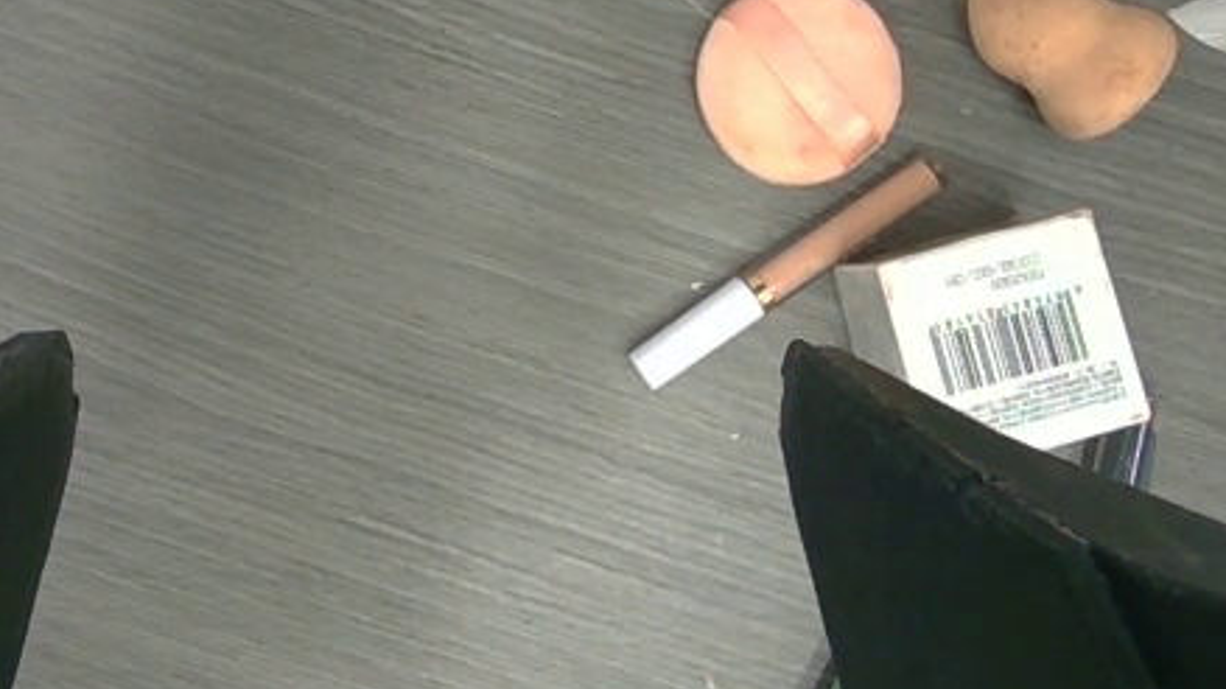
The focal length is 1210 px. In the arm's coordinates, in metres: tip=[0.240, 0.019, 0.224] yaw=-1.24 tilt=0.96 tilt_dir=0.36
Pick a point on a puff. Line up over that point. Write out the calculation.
Puff: pixel (799, 77)
Where the gripper would land: (458, 338)
Offset right in the image: about 0.097 m
Offset up in the image: about 0.076 m
Image right, in the arm's axes = (cos(yaw), sin(yaw)) = (cos(-1.24), sin(-1.24)) = (0.325, -0.946)
Image up, in the arm's axes = (-sin(yaw), cos(yaw)) = (0.946, 0.325)
Move = offset right * image right + offset up * image up = 0.097 * (0.325, -0.946) + 0.076 * (0.946, 0.325) = (0.103, -0.067) m
Target = tip + move = (0.240, 0.019) + (0.103, -0.067) = (0.343, -0.048) m
Length of the move = sqrt(0.103^2 + (-0.067)^2) = 0.123 m
Lined up before moving (within 0.02 m)? 0.123 >= 0.02, so no
